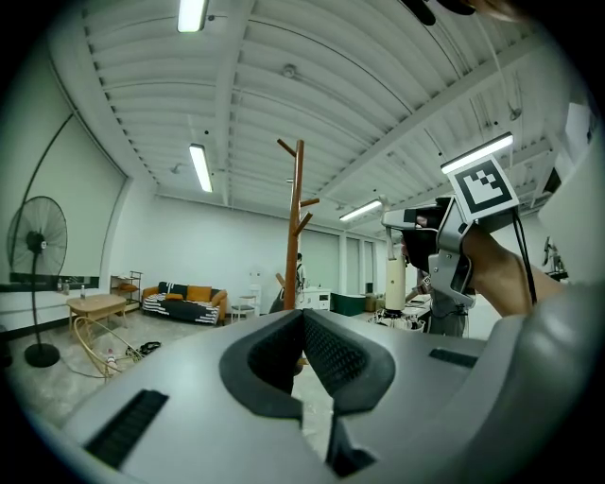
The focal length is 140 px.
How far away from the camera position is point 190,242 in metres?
3.878

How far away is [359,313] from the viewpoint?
17.165 feet

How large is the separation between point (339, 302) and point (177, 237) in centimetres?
616.0

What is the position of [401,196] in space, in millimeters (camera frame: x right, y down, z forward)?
(3106, -1435, 3936)

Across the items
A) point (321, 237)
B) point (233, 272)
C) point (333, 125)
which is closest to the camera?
point (333, 125)

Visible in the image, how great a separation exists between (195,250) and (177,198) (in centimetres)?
194.7

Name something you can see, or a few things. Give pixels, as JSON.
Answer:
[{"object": "umbrella", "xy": [394, 285]}]

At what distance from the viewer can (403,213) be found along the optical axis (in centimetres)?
19.8

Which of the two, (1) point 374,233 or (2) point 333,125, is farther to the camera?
(1) point 374,233

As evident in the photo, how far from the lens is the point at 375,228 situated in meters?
6.232

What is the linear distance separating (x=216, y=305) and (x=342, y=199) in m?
5.047

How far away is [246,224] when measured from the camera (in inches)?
187.45

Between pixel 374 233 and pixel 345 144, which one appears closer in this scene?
pixel 345 144

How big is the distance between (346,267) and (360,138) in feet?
16.590

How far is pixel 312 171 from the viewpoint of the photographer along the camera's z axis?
3.250m

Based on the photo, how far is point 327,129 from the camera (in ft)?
6.925

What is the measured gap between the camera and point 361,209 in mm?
3983

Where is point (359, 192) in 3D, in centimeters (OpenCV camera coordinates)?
(164.4, -143.8, 393.5)
